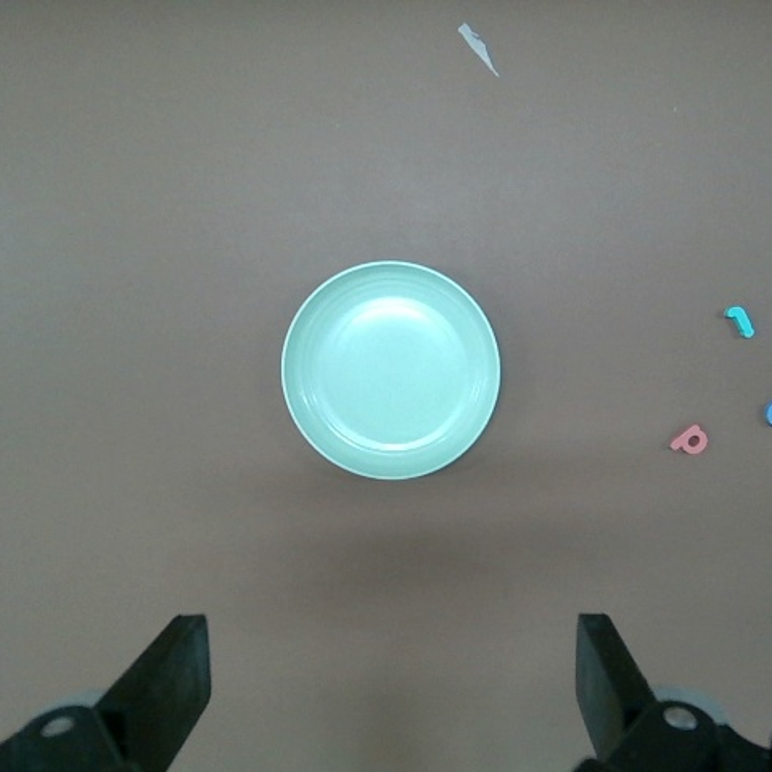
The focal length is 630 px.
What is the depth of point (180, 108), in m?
0.561
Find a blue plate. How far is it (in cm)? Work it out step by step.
Location: (391, 361)
Endpoints: (282, 369), (499, 369)
Span in pixels = 499 - 282 = 217 px
Real span: about 19.6 cm
Depth = focal length * real span / span in pixels = 630 * 19.6 / 217 = 56.9 cm
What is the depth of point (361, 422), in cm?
58.6
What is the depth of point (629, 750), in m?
0.098
